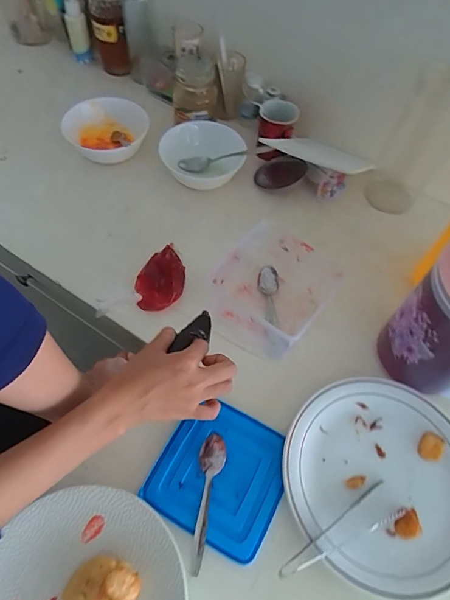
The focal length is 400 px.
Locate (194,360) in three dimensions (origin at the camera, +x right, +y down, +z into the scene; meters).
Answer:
(-0.029, 0.058, 0.381)

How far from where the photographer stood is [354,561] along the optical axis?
397 mm

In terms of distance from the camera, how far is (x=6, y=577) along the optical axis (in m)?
0.38

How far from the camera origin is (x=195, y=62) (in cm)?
64.3

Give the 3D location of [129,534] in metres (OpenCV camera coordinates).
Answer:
(-0.096, 0.236, 0.400)

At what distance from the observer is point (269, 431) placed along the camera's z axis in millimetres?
468

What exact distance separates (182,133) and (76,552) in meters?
0.61

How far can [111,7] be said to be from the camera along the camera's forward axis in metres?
0.72

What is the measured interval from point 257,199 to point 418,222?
0.879 feet

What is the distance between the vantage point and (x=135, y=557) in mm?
393

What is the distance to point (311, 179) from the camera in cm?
67.0

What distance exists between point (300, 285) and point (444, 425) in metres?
0.25

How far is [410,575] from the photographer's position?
0.39 meters

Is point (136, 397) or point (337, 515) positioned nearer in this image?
point (136, 397)

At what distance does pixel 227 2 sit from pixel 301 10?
0.17 metres

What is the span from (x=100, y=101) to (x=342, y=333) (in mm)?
581

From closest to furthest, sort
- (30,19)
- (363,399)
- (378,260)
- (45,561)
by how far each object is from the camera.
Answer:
1. (45,561)
2. (363,399)
3. (378,260)
4. (30,19)

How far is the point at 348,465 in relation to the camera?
1.486 ft

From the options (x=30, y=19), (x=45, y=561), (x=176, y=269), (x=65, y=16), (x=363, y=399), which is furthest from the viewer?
(x=30, y=19)

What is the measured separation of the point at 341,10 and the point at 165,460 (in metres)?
0.65

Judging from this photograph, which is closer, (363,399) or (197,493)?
(197,493)

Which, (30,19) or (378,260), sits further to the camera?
(30,19)

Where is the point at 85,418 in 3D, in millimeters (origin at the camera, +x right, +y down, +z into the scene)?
(-119, 102, 340)
